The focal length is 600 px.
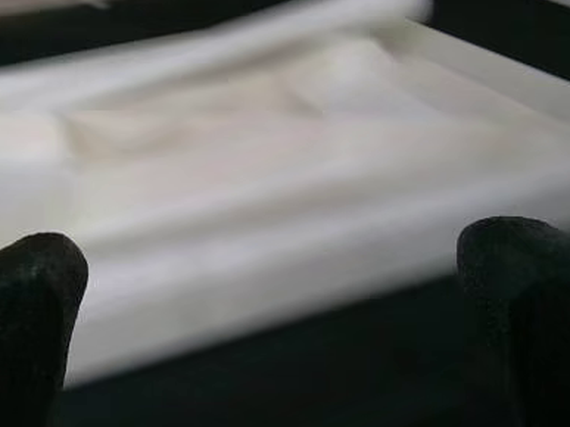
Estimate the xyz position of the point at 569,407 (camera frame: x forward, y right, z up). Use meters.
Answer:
(0.076, 0.034, -0.023)

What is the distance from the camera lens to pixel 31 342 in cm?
7.6

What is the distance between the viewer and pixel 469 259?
10.1 centimetres

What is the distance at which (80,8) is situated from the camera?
0.764 m

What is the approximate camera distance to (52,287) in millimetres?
83

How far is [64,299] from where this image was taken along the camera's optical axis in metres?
0.088

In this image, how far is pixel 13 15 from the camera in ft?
2.520

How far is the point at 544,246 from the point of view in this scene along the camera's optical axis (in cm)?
8.7

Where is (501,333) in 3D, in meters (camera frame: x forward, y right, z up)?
(0.090, 0.031, -0.017)

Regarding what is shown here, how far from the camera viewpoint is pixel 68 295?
0.295ft

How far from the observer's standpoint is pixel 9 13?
2.528ft
